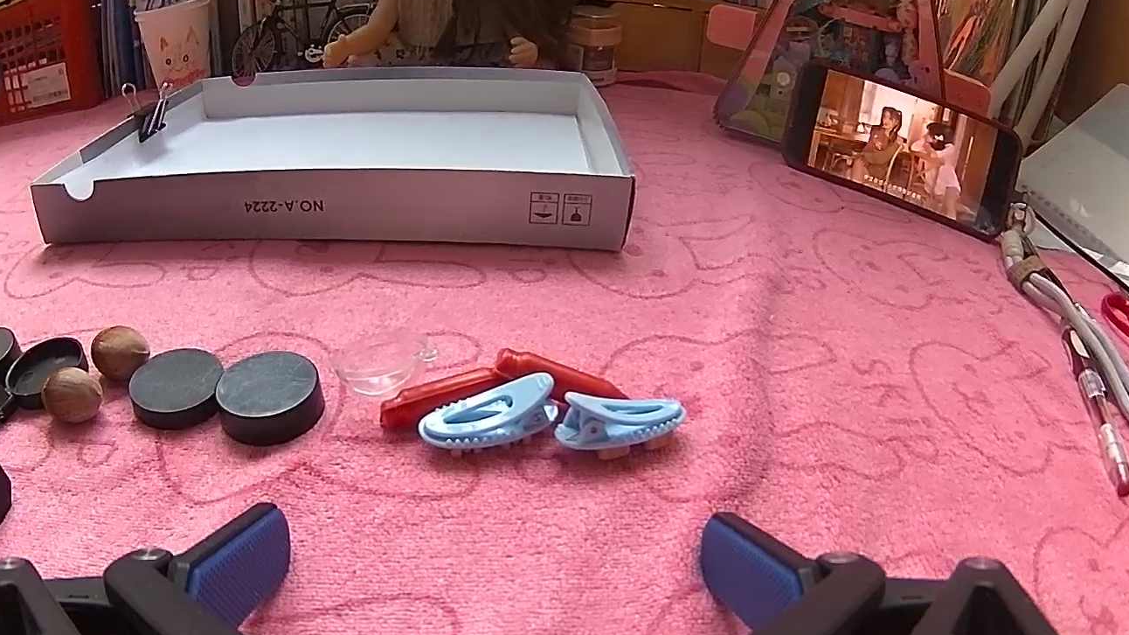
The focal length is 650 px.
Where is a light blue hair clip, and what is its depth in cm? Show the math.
Location: (506, 414)
Endpoints: (428, 443), (548, 399)
Apparent span = √((548 - 428)² + (443 - 399)²) = 128 px
True span ≈ 3.6 cm
Depth = focal length · true span / apparent span = 650 · 3.6 / 128 = 18.3 cm
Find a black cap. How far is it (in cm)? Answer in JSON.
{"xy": [268, 394], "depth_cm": 18.9}
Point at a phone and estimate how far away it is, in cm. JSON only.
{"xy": [865, 133], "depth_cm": 37.5}
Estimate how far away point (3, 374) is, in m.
0.195
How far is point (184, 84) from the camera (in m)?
0.544
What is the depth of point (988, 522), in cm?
16.0
